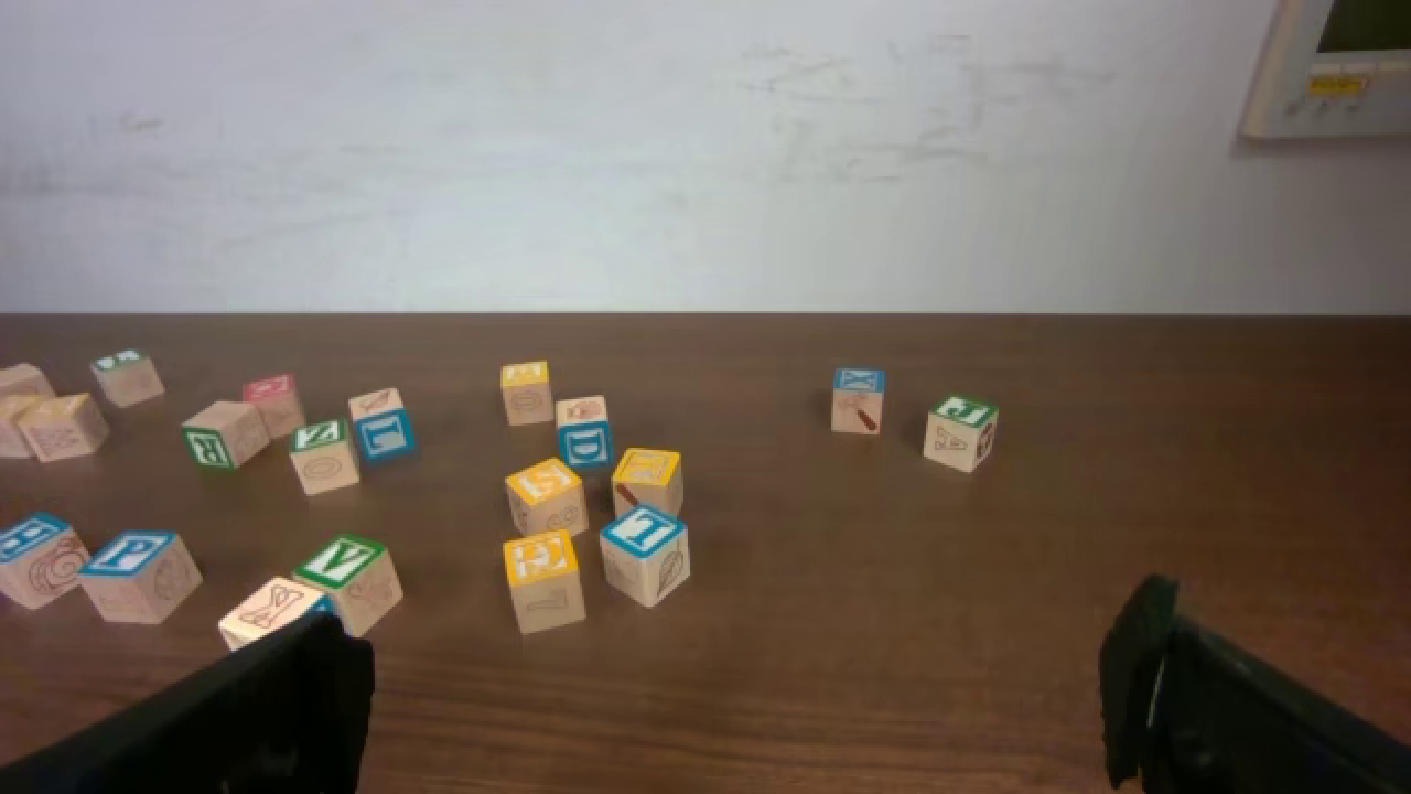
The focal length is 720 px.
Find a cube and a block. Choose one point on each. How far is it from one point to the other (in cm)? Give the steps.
Cube: at (644, 539), depth ~ 32.6 cm
Block: at (541, 561), depth ~ 31.6 cm
Offset in the image plane ~ 4.6 cm
Depth offset = 32.6 - 31.6 = 1.0 cm
Total distance = sqrt(offset in the image plane**2 + depth offset**2) = sqrt(4.6**2 + 1.0**2) = 4.7 cm
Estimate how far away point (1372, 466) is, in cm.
40.3
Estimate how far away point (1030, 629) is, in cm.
31.0
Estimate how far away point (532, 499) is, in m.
0.355
